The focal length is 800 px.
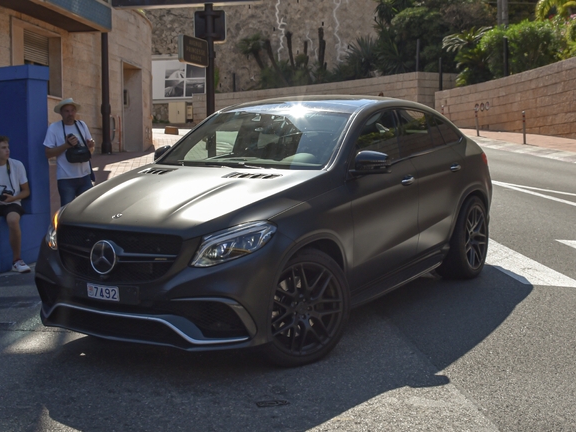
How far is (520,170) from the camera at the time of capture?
17.6 meters

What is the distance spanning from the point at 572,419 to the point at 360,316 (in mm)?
2159

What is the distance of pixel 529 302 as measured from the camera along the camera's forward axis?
6.14 meters

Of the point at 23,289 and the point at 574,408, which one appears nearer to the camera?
the point at 574,408

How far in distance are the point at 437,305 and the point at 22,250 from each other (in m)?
4.48

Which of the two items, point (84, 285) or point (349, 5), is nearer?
point (84, 285)

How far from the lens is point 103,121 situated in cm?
2111

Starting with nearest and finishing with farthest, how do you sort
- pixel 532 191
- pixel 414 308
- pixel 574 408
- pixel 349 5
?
pixel 574 408
pixel 414 308
pixel 532 191
pixel 349 5

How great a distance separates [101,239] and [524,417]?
2.40m

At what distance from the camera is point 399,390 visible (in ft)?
13.7

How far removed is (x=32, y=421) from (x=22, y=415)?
112 mm

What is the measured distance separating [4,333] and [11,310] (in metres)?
0.74

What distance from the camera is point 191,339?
4.18 metres

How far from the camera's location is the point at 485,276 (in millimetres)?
7099

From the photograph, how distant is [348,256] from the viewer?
499 centimetres

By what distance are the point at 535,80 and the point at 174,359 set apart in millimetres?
27414

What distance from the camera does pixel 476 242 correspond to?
6906 mm

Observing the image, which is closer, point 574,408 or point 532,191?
point 574,408

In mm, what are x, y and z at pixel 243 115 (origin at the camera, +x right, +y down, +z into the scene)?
(-336, -758, 6027)

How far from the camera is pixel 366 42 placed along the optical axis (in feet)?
162

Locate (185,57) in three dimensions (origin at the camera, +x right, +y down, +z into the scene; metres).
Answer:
(-1.46, -2.26, 11.36)

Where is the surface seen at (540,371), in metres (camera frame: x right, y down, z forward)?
(1.41, 0.87, 4.48)

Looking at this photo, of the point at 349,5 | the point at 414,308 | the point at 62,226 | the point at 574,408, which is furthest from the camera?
the point at 349,5
